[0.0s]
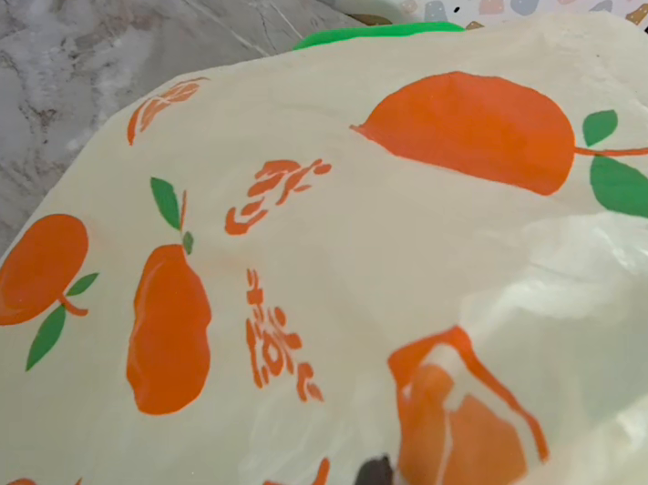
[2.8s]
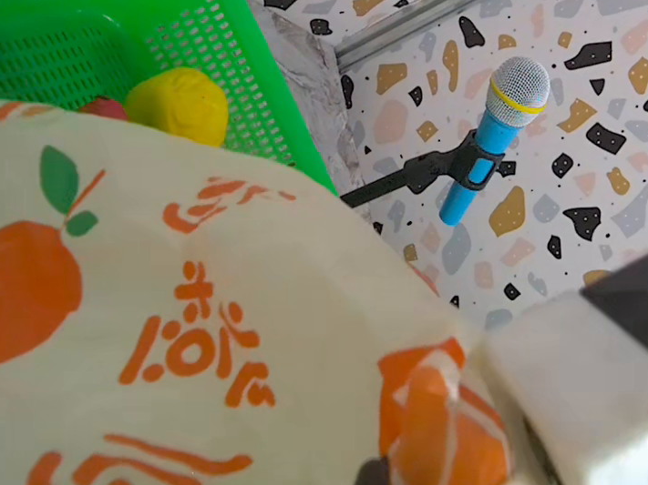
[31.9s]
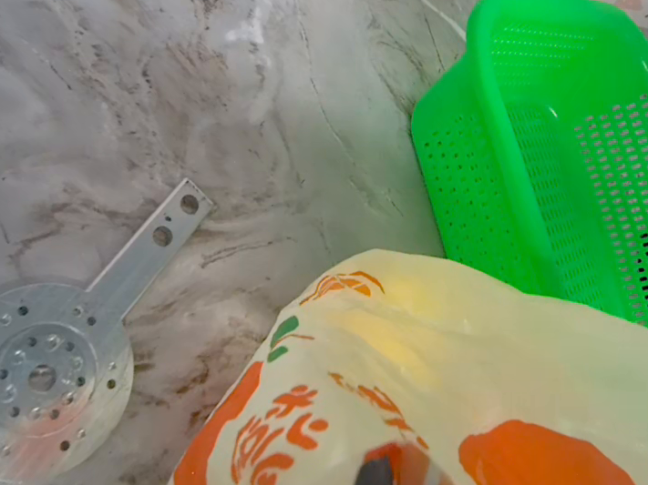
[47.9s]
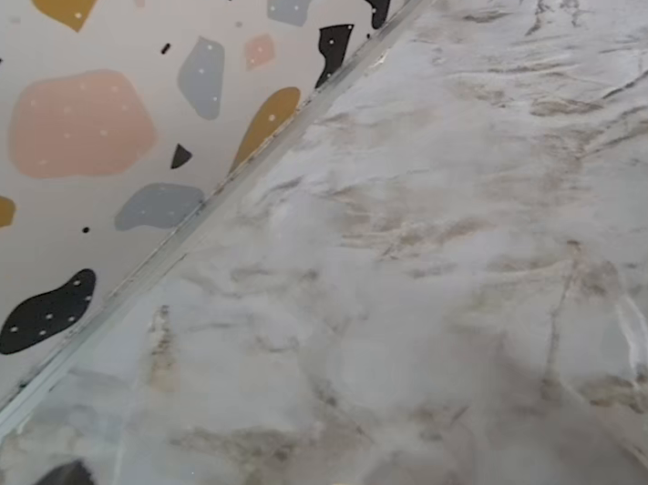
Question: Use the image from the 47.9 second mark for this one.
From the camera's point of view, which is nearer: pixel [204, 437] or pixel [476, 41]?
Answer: pixel [204, 437]

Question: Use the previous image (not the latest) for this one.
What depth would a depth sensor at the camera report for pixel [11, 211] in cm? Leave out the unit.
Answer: 26.7

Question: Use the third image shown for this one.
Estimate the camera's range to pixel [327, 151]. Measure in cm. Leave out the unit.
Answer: 36.9

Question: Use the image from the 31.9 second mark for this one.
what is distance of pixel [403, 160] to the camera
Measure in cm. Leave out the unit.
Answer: 40.6

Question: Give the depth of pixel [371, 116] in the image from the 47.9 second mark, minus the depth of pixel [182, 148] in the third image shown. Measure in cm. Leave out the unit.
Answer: -4.8

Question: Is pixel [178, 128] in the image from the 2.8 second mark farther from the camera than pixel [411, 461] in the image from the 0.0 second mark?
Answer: Yes.

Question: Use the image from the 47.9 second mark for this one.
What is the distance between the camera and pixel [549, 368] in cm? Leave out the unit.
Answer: 18.3

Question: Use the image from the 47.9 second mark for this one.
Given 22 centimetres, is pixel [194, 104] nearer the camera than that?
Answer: No.

